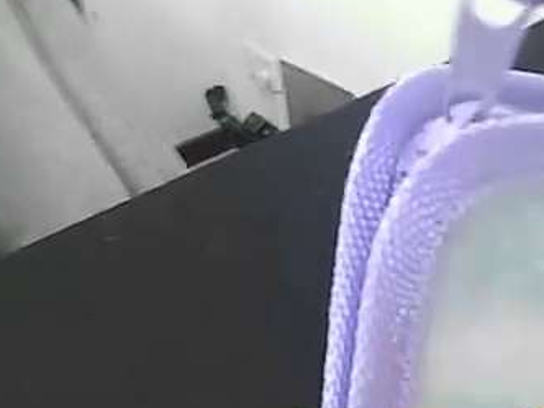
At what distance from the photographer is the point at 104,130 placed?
2.231 ft

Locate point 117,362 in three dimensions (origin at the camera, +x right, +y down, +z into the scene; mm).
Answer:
(-77, 80, 385)

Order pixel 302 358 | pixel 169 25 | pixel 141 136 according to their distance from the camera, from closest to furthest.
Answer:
pixel 302 358 → pixel 141 136 → pixel 169 25

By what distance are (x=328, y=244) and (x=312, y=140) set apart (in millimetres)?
100

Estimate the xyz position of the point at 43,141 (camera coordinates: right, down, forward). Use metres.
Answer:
(-0.189, -0.052, 0.649)

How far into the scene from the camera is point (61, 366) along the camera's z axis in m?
0.39

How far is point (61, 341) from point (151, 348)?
51 millimetres

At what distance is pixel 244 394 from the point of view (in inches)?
13.87

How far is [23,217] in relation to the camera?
665mm

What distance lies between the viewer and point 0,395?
385 mm

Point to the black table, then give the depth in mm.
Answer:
(77,371), 386 mm

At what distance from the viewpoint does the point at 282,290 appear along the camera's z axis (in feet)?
1.30

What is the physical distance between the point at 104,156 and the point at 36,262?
24.9cm

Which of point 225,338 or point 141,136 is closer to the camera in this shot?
point 225,338

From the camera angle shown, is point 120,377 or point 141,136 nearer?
point 120,377

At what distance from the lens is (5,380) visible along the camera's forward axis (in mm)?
392

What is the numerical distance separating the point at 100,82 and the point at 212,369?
374mm

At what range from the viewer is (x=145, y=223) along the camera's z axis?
1.514 ft
